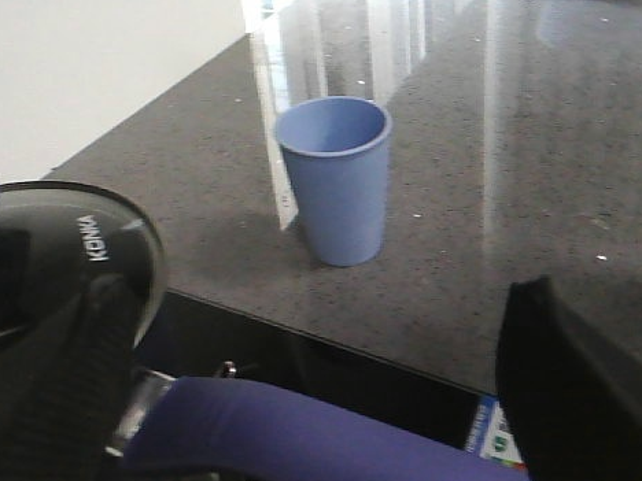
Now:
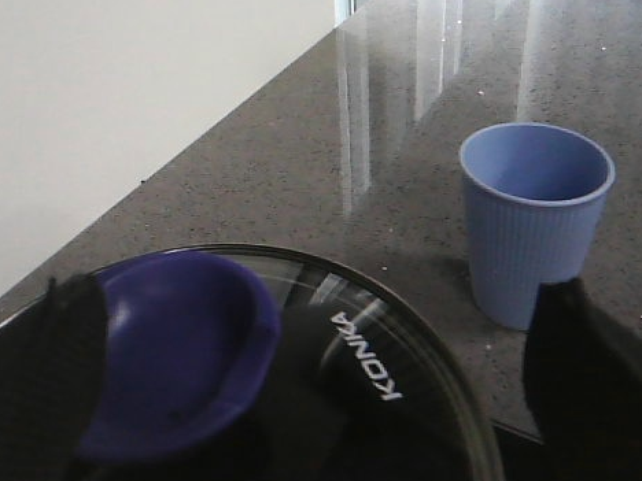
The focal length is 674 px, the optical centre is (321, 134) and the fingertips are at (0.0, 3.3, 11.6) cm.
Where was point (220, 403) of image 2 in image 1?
out of view
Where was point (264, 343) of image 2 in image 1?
out of view
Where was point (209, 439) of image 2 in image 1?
out of view
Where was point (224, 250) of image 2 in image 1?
[30, 184]
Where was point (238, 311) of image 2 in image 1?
out of view
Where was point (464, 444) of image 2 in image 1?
[150, 287]
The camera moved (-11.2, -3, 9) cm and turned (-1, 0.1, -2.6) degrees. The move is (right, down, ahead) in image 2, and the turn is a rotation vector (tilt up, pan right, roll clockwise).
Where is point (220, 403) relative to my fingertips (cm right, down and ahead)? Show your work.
Match in image 1: out of view, so can't triangulate
Estimated depth ≈ 15.2 cm
Right of the camera = (x - centre x) · depth / focal length = (220 - 321) · 15.2 / 674 = -2.3 cm
Down from the camera = (y - centre y) · depth / focal length = (403 - 134) · 15.2 / 674 = 6.1 cm
From the fingertips = (right, down, depth) - fingertips = (-2.3, 6.1, 15.2) - (0.0, 3.3, 11.6) = (-2.3, 2.8, 3.6) cm
Between the fingers? no
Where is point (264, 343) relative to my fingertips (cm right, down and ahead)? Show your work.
Match in image 1: out of view, so can't triangulate
Estimated depth ≈ 16.4 cm
Right of the camera = (x - centre x) · depth / focal length = (264 - 321) · 16.4 / 674 = -1.4 cm
Down from the camera = (y - centre y) · depth / focal length = (343 - 134) · 16.4 / 674 = 5.1 cm
From the fingertips = (right, down, depth) - fingertips = (-1.4, 5.1, 16.4) - (0.0, 3.3, 11.6) = (-1.4, 1.8, 4.8) cm
Between the fingers? no
